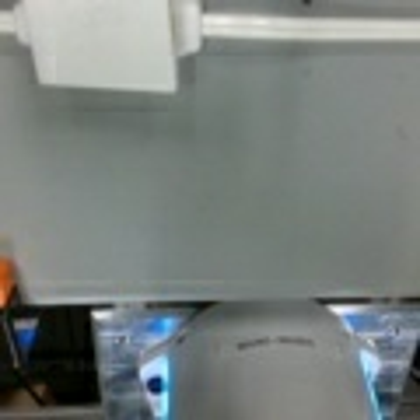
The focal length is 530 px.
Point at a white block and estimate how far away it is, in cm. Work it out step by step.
Pixel: (99, 43)
Endpoints: (29, 47), (169, 47)
Span in pixels = 169 - 29 = 140 px
True span ≈ 4.2 cm
Distance = focal length · true span / span in pixels = 530 · 4.2 / 140 = 15.9 cm
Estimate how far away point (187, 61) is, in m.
0.188
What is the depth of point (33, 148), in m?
0.202
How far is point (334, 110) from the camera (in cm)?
20.1
